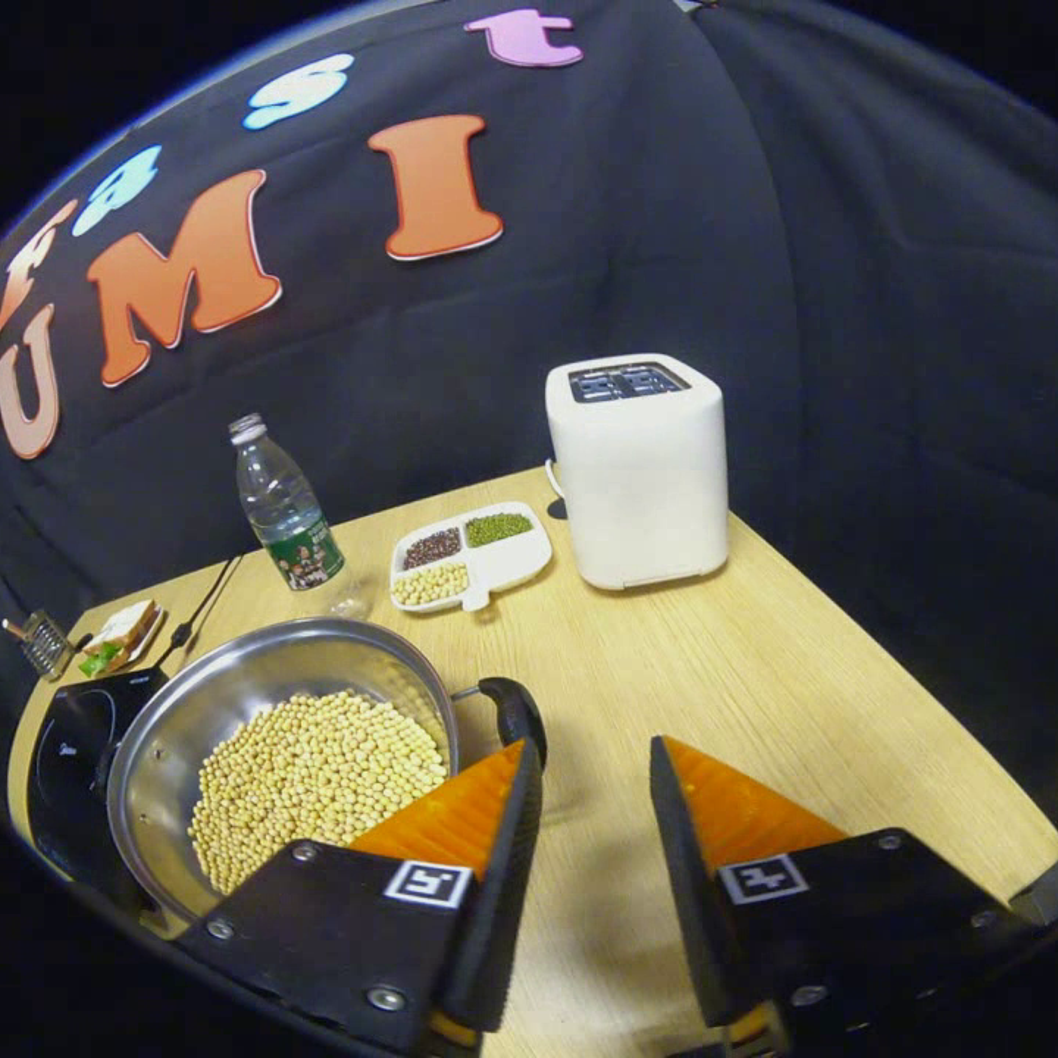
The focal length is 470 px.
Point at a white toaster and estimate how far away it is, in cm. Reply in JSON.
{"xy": [634, 409], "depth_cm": 26.1}
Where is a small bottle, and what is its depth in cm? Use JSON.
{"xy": [274, 490], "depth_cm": 27.8}
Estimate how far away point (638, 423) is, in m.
0.260
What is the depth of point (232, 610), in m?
0.395
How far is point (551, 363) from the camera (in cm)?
57.9
